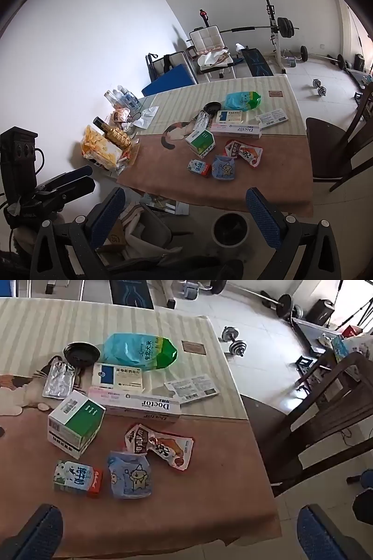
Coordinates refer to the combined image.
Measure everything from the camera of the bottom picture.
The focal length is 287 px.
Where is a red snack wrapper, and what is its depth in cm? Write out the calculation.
Location: (160, 445)
Edges: (124, 437), (191, 456)
Size in the image = sqrt((191 - 124)**2 + (456 - 437)**2) = 70 px
Actual size ~ 14.9 cm
Depth = focal length * actual size / size in the image = 287 * 14.9 / 70 = 61.1 cm
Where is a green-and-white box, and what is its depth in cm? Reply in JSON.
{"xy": [75, 418], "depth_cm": 49.0}
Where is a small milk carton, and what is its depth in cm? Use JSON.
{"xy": [78, 478], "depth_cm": 48.5}
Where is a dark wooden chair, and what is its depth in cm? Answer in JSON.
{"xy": [329, 414], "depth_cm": 112.5}
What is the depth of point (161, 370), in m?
0.750
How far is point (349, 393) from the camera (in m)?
1.038
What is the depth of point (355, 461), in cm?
204.6
